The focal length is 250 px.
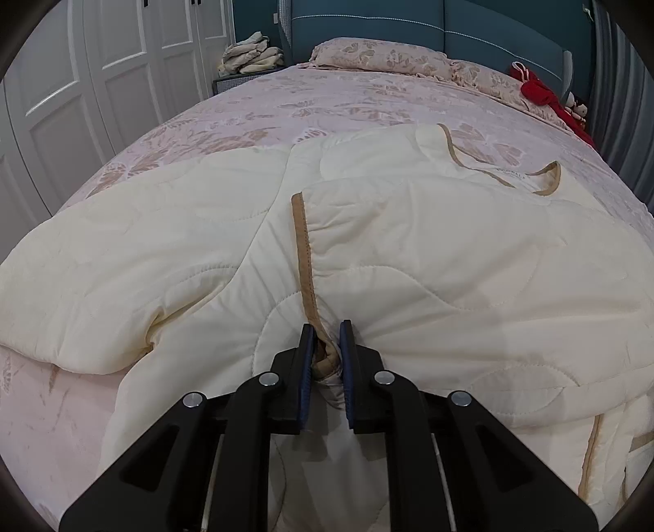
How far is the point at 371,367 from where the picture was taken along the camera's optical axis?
0.262 feet

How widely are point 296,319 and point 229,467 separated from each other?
0.075m

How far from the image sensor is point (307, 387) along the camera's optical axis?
7.4 centimetres

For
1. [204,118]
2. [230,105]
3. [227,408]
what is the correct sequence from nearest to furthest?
[227,408]
[204,118]
[230,105]

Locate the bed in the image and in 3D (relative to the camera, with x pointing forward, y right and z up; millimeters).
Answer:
(245, 123), at (336, -127, 224)

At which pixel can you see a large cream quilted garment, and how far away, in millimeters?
[409, 246], 122 millimeters

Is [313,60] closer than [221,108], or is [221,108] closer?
[221,108]

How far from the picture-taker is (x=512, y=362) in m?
0.085

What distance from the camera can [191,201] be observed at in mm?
148

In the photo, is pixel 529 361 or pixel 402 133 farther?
pixel 402 133

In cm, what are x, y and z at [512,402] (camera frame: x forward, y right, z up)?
(7.4, 7.9, -5.8)

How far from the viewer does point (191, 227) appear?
13.2cm

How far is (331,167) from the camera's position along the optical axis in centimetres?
17.7

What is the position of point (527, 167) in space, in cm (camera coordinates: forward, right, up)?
(27.1, 30.4, 14.9)

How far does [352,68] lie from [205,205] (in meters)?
1.113

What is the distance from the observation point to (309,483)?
7.0cm

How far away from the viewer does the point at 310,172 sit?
17.2cm

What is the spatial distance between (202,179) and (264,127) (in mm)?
200

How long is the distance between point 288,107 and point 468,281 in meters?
0.436

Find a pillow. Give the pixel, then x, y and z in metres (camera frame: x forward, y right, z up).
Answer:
[388, 57], at (0.817, 0.277, 0.931)
